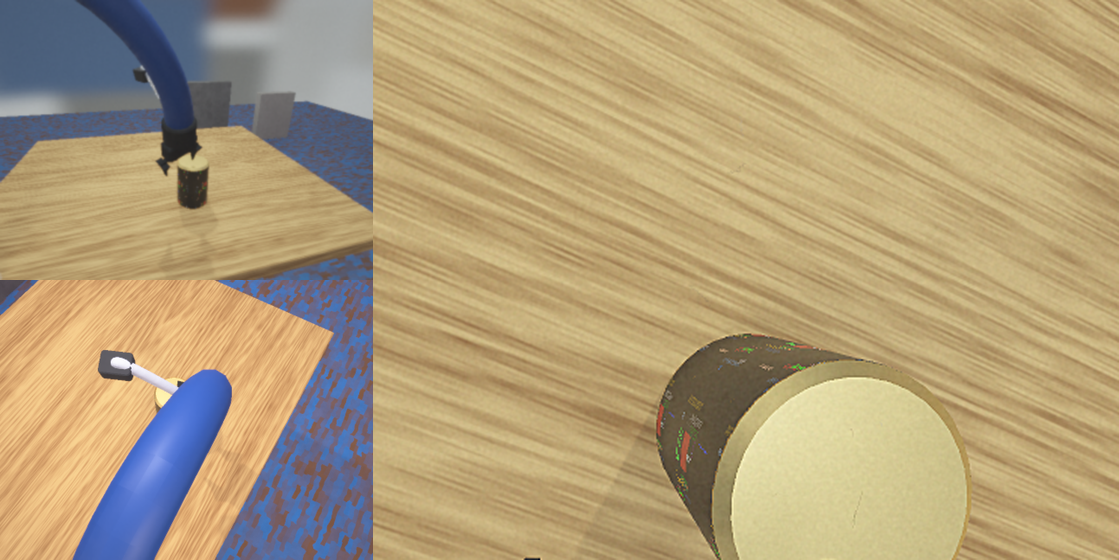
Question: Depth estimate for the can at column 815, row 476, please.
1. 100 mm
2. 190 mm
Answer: 2. 190 mm

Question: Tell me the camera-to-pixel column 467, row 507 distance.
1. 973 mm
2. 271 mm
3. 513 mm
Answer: 2. 271 mm

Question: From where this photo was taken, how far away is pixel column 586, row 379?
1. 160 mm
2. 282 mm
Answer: 2. 282 mm

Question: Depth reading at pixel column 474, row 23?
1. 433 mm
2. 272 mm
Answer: 2. 272 mm

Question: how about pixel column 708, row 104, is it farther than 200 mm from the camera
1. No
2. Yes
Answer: 2. Yes

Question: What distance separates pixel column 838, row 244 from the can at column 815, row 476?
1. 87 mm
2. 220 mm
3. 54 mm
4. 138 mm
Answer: 4. 138 mm

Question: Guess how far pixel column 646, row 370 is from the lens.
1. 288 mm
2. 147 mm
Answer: 1. 288 mm

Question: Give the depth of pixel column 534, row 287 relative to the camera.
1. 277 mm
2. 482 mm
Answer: 1. 277 mm

